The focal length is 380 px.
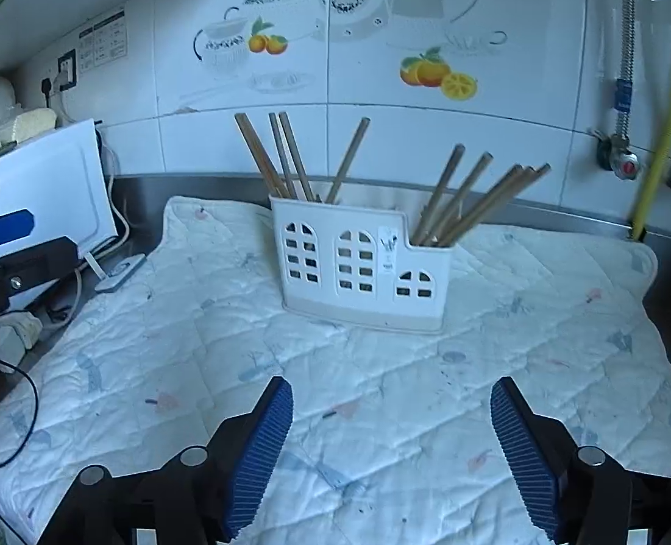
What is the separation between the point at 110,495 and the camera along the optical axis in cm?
6.3

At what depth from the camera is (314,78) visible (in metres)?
0.47

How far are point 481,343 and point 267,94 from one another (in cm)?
44.9

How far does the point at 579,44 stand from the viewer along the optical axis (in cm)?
32.8

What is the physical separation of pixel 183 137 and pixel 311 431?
532 millimetres

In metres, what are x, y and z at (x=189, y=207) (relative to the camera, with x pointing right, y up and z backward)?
(-0.255, 0.111, -0.609)

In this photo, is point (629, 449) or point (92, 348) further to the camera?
point (92, 348)

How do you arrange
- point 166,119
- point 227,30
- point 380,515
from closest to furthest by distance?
point 380,515 < point 227,30 < point 166,119

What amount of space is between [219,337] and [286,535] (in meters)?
0.24

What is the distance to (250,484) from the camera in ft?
0.26

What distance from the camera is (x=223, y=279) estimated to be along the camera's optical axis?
0.52 metres

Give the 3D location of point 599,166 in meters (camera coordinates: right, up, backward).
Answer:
(0.344, 0.147, -0.393)

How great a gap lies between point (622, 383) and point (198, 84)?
0.72 meters

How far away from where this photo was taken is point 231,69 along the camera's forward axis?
504 millimetres

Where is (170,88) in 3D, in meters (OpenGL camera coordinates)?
(-0.297, 0.317, -0.553)

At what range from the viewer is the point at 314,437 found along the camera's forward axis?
297mm

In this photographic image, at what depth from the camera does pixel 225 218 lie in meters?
0.59

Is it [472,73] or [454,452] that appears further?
[472,73]

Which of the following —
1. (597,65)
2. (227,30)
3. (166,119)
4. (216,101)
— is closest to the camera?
(597,65)

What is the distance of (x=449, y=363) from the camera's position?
1.196 feet

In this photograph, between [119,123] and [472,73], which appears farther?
[119,123]

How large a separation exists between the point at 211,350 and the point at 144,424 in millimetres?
117

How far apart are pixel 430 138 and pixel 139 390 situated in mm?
463
